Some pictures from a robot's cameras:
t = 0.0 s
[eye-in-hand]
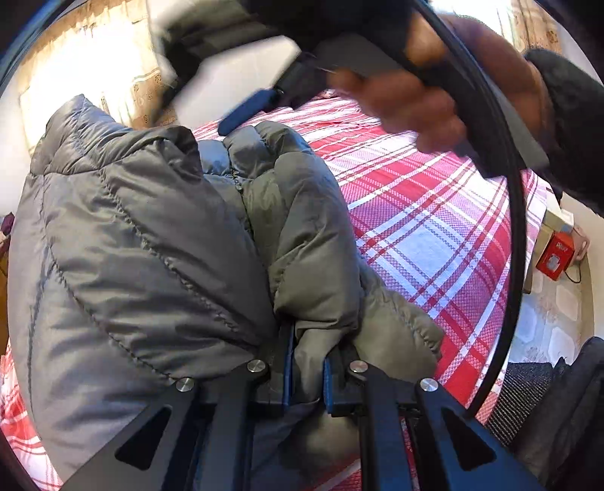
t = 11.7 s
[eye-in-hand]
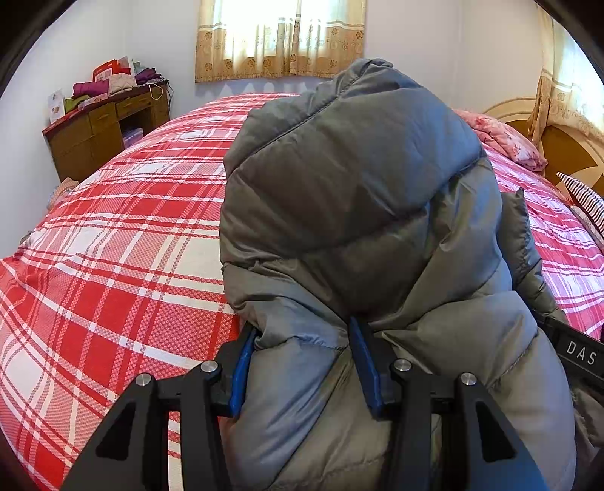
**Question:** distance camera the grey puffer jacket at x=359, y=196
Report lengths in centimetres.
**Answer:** In camera coordinates, the grey puffer jacket at x=359, y=196 has a depth of 9 cm.

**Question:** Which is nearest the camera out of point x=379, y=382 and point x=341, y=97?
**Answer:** Comparing point x=379, y=382 with point x=341, y=97, the nearer to the camera is point x=379, y=382.

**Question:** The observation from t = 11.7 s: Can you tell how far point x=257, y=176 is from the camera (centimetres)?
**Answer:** Relative to the camera, point x=257, y=176 sits at a depth of 10 cm.

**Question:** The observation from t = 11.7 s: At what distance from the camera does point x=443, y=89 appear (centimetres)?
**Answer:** Relative to the camera, point x=443, y=89 sits at a depth of 137 cm.

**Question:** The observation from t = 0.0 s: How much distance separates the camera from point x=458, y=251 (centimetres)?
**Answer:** The camera sees point x=458, y=251 at a depth of 18 cm.

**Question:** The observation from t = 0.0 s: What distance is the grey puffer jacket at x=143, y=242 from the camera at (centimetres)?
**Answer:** The camera depth at the grey puffer jacket at x=143, y=242 is 8 cm.

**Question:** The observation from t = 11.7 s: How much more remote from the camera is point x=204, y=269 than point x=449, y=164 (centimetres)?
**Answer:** The additional distance from the camera to point x=204, y=269, beyond point x=449, y=164, is 8 cm.

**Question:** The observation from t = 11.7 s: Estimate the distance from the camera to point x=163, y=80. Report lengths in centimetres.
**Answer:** Relative to the camera, point x=163, y=80 sits at a depth of 127 cm.

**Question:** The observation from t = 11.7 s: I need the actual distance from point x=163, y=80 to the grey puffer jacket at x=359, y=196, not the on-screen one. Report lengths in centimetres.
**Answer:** A straight line from point x=163, y=80 to the grey puffer jacket at x=359, y=196 would be 226 cm long.

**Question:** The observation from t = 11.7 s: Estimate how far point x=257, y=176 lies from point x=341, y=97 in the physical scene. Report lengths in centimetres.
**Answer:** In the real scene, point x=341, y=97 and point x=257, y=176 are separated by 6 cm, point to point.

